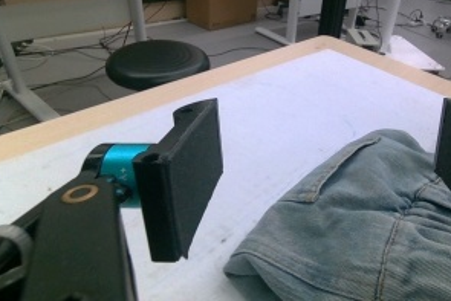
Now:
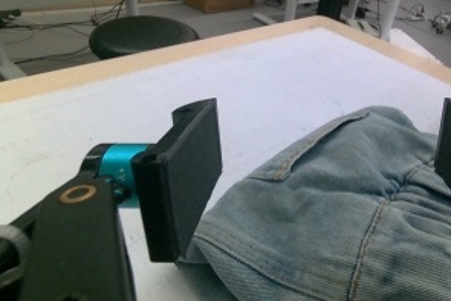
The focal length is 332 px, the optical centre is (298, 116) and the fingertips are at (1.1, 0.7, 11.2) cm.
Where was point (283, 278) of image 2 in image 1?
[322, 283]
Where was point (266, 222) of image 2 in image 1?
[302, 238]
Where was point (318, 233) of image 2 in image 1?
[348, 245]
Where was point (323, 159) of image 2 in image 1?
[345, 182]
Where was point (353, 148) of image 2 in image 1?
[370, 172]
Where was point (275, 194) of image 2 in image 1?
[308, 214]
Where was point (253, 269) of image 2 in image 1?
[295, 277]
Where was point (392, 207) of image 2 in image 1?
[406, 221]
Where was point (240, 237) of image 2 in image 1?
[282, 251]
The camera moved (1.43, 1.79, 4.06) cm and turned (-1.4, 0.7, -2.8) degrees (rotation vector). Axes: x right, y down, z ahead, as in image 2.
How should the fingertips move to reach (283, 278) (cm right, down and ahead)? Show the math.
In image 1: (322, 283)
Lens distortion: small
Without the rotation = (322, 283) rotated by (1.4, -0.7, 2.8) degrees = (310, 274)
Disparity in x = 310 − 283 = 27 px
Pixels from centre = 310 − 298 = 12 px
Depth = (focal length × move right − pixels from centre × move ahead) ÷ disparity = (332 × 1.43 − 12 × 4.06) ÷ 27 = (474.76 − 48.72) ÷ 27 = 426.04 ÷ 27 = 15.8 cm
Right of the camera = (x − centre x) × depth ÷ focal length = (283 − 298) × 15.8 ÷ 332 = -0.7 cm
Down from the camera = (y − centre y) × depth ÷ focal length = (278 − 116) × 15.8 ÷ 332 = 7.7 cm
From the fingertips = (right, down, depth) − fingertips = (-0.7, 7.7, 15.8) − (1.1, 0.7, 11.2) = (-1.8, 7.0, 4.6) cm
Between the fingers? no
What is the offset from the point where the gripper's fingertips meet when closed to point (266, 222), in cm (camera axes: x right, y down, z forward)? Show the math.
In image 1: (302, 238)
Lens distortion: small
Without the rotation = (302, 238) rotated by (1.4, -0.7, 2.8) degrees = (292, 229)
Disparity in x = 292 − 266 = 26 px
Pixels from centre = 292 − 298 = -6 px
Depth = (focal length × move right − pixels from centre × move ahead) ÷ disparity = (332 × 1.43 − (-6) × 4.06) ÷ 26 = (474.76 − (-24.36)) ÷ 26 = 499.12 ÷ 26 = 19.2 cm
Right of the camera = (x − centre x) × depth ÷ focal length = (266 − 298) × 19.2 ÷ 332 = -1.9 cm
Down from the camera = (y − centre y) × depth ÷ focal length = (222 − 116) × 19.2 ÷ 332 = 6.1 cm
From the fingertips = (right, down, depth) − fingertips = (-1.9, 6.1, 19.2) − (1.1, 0.7, 11.2) = (-3.0, 5.4, 8.0) cm
Between the fingers? no
